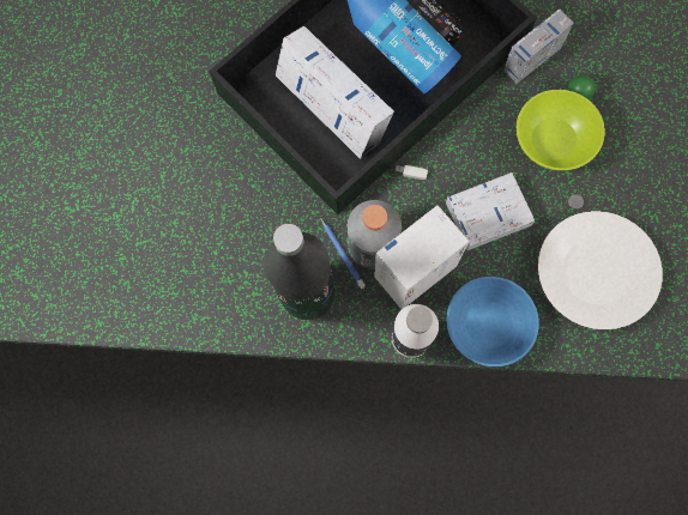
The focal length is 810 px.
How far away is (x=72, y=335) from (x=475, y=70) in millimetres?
666

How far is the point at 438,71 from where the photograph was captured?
105.9cm

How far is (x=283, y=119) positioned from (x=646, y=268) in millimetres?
543

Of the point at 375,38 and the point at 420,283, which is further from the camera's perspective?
the point at 375,38

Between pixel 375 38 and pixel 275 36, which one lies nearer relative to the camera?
pixel 375 38

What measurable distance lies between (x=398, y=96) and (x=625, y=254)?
38.5cm

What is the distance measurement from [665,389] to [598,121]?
0.964 meters

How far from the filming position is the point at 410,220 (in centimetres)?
113.6

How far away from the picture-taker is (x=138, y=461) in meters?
1.854

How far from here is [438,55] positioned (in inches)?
41.56

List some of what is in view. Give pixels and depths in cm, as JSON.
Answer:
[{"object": "box", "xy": [420, 256], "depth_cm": 97.7}, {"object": "bottle", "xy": [415, 331], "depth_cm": 93.5}]

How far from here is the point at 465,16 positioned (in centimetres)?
120.3

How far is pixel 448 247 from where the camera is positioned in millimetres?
979

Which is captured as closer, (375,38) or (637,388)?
(375,38)

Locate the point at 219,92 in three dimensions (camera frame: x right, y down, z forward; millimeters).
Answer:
(-181, -241, 1168)

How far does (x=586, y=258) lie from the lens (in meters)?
1.114

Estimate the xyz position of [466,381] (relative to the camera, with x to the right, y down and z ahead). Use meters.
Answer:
(0.282, 0.285, 1.881)

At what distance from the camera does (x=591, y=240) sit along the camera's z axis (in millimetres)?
1120
